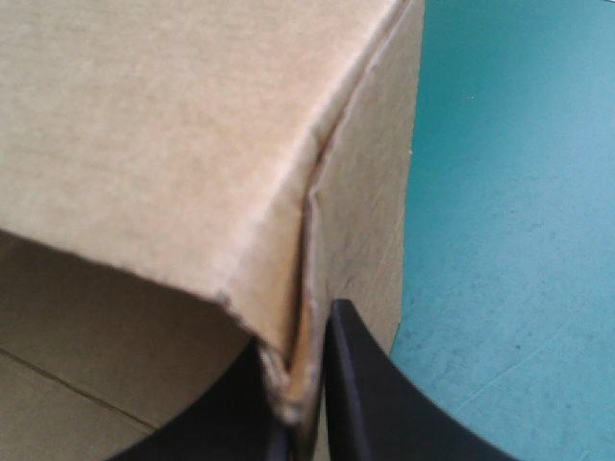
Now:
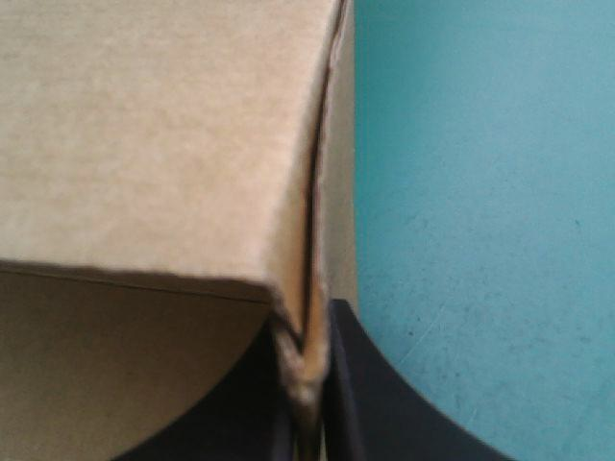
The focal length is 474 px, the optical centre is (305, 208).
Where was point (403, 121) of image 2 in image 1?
[542, 126]
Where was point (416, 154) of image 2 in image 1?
[553, 162]
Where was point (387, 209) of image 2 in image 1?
[511, 211]
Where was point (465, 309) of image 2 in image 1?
[589, 336]
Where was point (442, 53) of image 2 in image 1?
[597, 68]
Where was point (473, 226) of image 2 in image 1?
[611, 250]
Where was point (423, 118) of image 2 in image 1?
[566, 128]
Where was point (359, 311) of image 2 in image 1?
[462, 308]
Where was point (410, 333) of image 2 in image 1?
[519, 346]
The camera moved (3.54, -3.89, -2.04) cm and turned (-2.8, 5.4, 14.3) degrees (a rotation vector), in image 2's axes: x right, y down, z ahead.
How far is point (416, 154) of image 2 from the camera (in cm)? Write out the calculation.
Match in image 1: (553, 162)
Lens distortion: small
Without the rotation = (553, 162) rotated by (2.8, -5.4, -14.3) degrees = (480, 89)
Shift in y = 89 - 154 = -65 px
Pixels from centre = 89 - 208 = -119 px
Depth = (focal length · move down - pixels from centre · move ahead) / shift = (474 · (-3.89) - (-119) · (-2.04)) / (-65) = (-1843.86 - 242.76) / (-65) = -2086.62 / (-65) = 32.1 cm
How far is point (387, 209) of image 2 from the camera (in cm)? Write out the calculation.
Match in image 1: (511, 211)
Lens distortion: small
Without the rotation = (511, 211) rotated by (2.8, -5.4, -14.3) degrees = (453, 144)
Shift in x = 453 - 387 = 66 px
Pixels from centre = 453 - 305 = 148 px
Depth = (focal length · move right - pixels from centre · move ahead) / shift = (474 · 3.54 - 148 · (-2.04)) / 66 = (1677.96 - (-301.92)) / 66 = 1979.88 / 66 = 30.0 cm
